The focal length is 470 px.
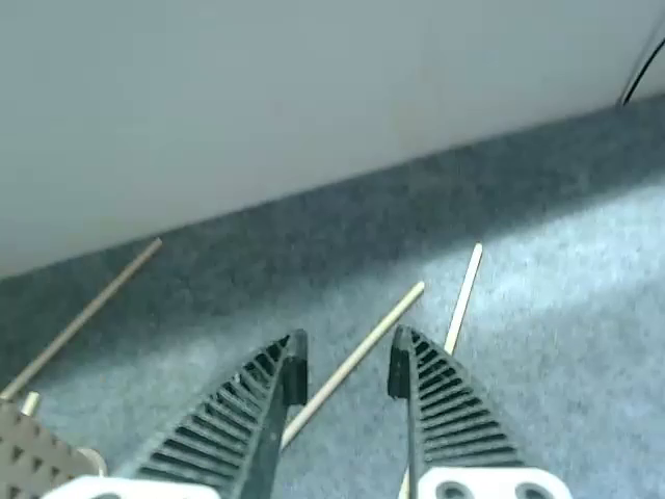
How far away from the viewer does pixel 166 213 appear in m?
0.361

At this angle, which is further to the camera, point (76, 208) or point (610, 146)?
point (610, 146)

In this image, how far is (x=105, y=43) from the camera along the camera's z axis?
26.0cm

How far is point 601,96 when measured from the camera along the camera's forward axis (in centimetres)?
41.6

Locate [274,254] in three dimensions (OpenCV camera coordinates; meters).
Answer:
(-0.051, 0.003, 0.348)

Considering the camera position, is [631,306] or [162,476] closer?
[162,476]

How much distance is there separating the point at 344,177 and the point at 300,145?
0.054 meters

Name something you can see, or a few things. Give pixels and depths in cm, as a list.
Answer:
- pale wall (312,93): 32.5 cm
- chopstick (364,348): 28.8 cm

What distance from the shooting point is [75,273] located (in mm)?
357

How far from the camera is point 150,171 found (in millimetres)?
329

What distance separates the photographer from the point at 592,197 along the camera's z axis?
351mm

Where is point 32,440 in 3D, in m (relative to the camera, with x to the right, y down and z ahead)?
(-0.135, 0.083, 0.203)

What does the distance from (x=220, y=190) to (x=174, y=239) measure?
0.054m

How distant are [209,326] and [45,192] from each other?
0.142 metres

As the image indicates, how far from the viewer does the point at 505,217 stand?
1.141ft

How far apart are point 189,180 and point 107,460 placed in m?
0.189

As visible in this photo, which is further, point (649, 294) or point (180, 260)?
point (180, 260)

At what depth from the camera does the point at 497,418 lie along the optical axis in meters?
0.091
